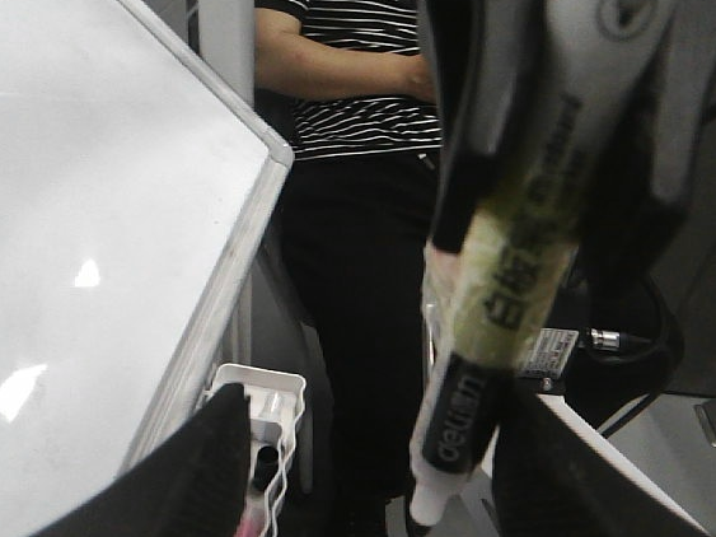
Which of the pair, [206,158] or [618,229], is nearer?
[618,229]

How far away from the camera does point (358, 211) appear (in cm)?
91.2

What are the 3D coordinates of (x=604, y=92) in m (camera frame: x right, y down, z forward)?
(0.029, -0.021, 0.072)

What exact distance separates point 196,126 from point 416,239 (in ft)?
1.728

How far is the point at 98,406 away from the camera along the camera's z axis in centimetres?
26.8

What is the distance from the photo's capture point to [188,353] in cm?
31.4

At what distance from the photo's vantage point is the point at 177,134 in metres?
0.395

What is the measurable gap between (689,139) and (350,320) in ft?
2.546

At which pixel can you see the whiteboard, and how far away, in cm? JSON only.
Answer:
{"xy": [84, 225], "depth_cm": 30.6}

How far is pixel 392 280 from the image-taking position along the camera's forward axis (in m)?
0.855

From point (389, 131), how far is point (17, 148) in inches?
28.38

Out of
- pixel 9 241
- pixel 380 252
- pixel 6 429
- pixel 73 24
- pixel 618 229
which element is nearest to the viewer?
pixel 618 229

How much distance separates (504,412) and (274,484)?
377 millimetres

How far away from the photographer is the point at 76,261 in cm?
29.3

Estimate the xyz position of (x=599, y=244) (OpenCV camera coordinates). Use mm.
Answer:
(32, -3, 84)

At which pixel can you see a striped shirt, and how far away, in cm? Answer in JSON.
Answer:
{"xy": [351, 36], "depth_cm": 103.1}

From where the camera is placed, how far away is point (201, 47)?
1.498 feet

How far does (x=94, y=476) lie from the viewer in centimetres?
25.3

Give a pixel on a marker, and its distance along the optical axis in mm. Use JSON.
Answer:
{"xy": [502, 278], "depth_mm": 89}

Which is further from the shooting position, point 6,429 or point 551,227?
point 6,429
